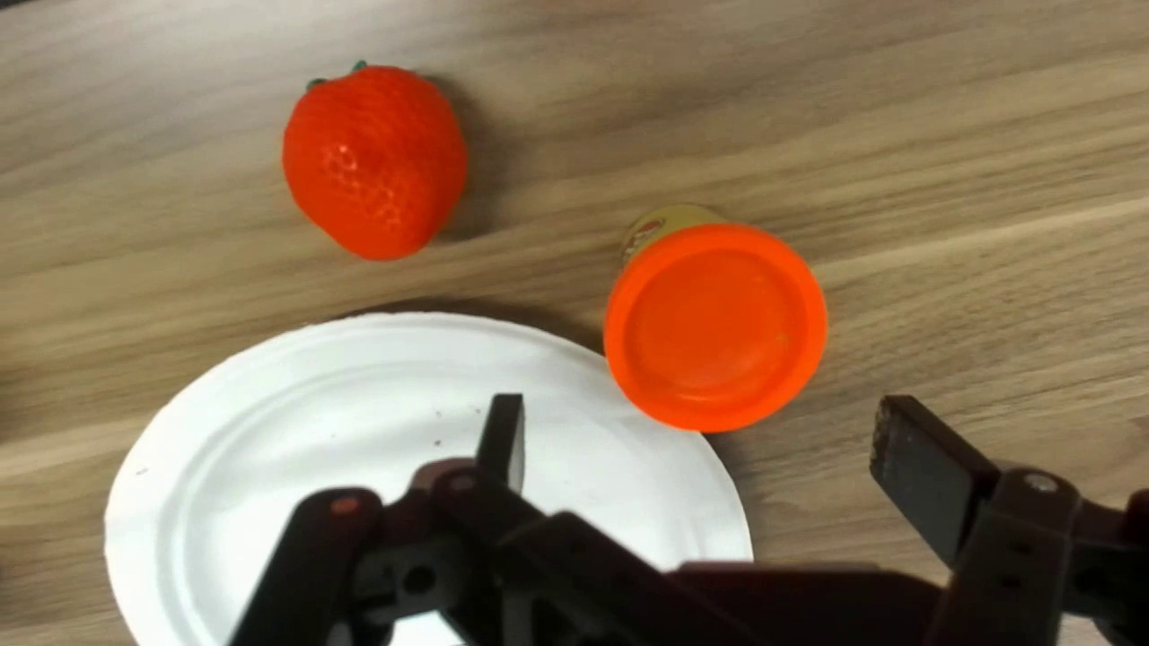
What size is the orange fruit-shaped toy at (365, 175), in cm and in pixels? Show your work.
Physical span ≈ 4.4 cm
Edges: (334, 239), (416, 74)
Span in pixels = √((416 − 334)² + (239 − 74)²) = 184 px
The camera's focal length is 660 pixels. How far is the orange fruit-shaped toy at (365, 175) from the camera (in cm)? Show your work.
Distance = focal length × physical span / span in pixels = 660 × 4.4 / 184 = 15.8 cm
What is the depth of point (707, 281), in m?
0.15
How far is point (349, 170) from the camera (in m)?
0.15
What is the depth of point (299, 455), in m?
0.23
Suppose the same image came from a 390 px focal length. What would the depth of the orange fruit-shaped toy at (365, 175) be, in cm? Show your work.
Distance = focal length × physical span / span in pixels = 390 × 4.4 / 184 = 9.3 cm
